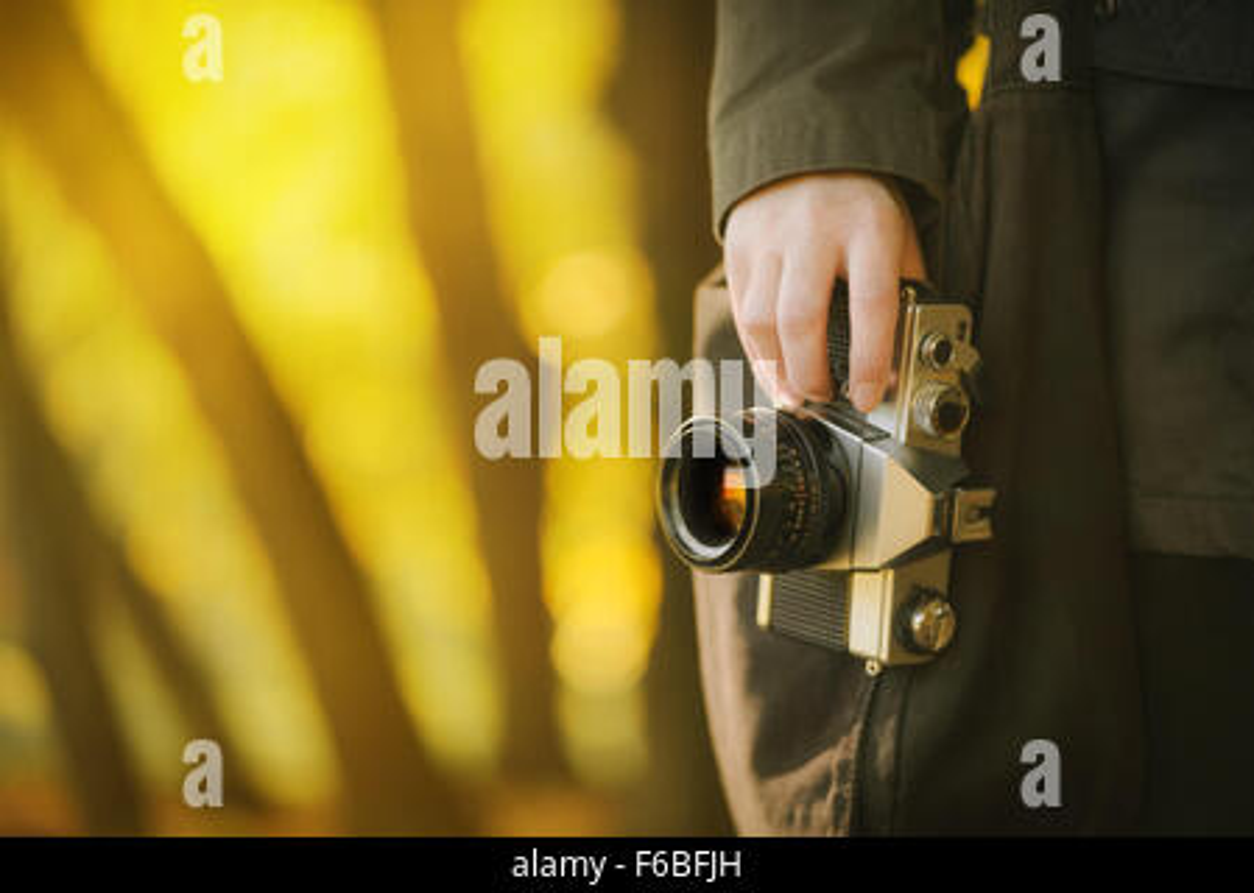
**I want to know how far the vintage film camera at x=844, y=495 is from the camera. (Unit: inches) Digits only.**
16.7

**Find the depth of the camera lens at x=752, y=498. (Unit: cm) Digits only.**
40.8

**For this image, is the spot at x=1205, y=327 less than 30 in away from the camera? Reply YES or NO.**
YES.

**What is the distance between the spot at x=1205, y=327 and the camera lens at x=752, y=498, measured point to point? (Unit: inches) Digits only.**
6.4

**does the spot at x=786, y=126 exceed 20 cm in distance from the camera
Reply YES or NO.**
YES.

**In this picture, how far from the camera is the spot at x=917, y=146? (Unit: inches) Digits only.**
15.8

